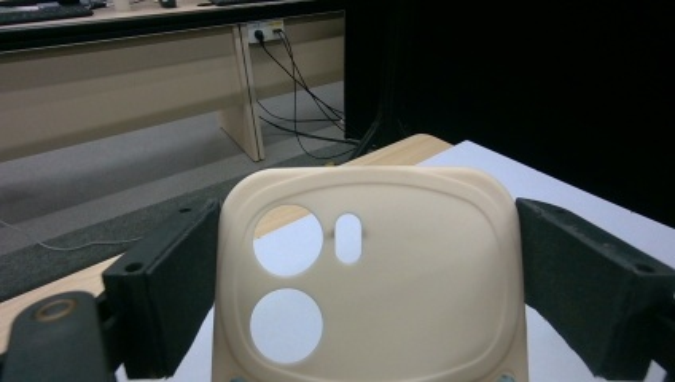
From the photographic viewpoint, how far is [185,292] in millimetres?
76

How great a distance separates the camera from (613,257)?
66 mm

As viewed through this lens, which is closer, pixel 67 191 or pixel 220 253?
pixel 220 253

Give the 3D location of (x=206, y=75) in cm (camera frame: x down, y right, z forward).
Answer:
(-48.5, -54.9, 144.3)

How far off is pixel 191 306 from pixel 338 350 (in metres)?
0.038

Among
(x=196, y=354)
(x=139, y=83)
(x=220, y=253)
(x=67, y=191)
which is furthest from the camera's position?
(x=67, y=191)

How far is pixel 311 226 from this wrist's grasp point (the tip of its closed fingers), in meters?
0.320

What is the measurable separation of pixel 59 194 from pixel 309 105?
142.9cm

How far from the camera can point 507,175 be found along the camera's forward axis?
50.5 centimetres

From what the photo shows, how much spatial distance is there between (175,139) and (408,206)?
7.109ft

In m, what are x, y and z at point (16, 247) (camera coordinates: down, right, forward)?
(0.217, -1.234, 1.321)

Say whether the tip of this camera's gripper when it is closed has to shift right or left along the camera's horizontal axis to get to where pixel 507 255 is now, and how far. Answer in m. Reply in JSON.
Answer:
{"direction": "right", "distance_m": 0.034}

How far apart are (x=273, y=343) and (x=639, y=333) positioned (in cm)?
28.9

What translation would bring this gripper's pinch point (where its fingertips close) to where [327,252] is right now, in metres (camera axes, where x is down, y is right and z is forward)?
(0.009, -0.012, -0.023)

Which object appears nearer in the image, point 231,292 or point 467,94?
point 231,292

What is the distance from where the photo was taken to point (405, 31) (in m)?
1.245

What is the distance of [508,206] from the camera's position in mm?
91

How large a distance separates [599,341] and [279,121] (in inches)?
84.33

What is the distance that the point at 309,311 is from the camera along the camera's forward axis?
33.2cm

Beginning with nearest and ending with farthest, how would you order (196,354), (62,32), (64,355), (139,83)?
(64,355) < (196,354) < (62,32) < (139,83)

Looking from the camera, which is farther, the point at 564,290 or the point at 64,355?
the point at 564,290

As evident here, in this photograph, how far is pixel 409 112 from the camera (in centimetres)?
144.1

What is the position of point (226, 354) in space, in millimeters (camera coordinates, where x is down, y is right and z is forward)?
(42, -28, 88)

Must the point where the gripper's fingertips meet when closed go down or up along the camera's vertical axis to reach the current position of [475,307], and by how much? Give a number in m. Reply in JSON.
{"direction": "down", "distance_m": 0.022}

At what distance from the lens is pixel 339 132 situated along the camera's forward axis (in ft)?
6.546

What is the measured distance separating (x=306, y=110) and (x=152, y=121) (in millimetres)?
1016

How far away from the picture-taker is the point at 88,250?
4.273 ft
